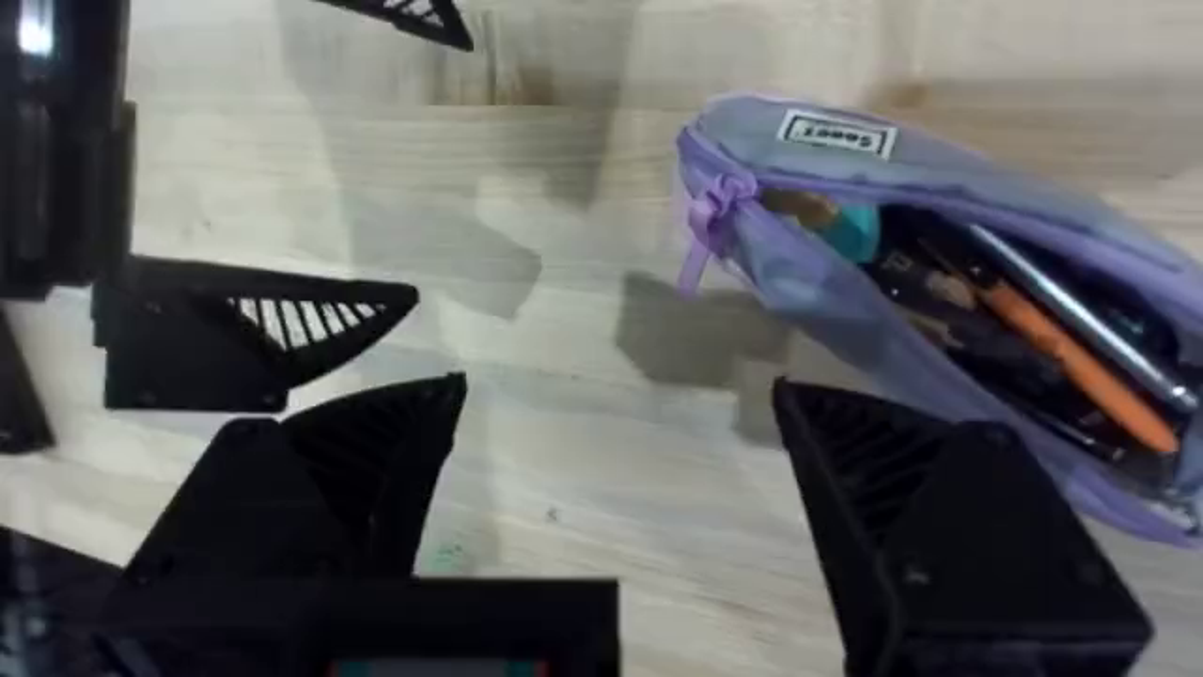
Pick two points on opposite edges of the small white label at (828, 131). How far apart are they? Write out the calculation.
Real size ≈ 3.9 cm
Opposite edges: (782, 123), (893, 143)
Size in the image = √((893 − 782)² + (143 − 123)²) = 113 px
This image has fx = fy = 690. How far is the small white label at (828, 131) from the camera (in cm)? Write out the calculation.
Depth = focal length × real size ÷ size in the image = 690 × 3.9 ÷ 113 = 23.8 cm
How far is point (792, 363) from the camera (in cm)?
32.1
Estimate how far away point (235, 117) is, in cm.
41.9
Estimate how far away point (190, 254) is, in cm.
45.8
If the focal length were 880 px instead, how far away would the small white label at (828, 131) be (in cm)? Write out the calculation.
Depth = focal length × real size ÷ size in the image = 880 × 3.9 ÷ 113 = 30.4 cm
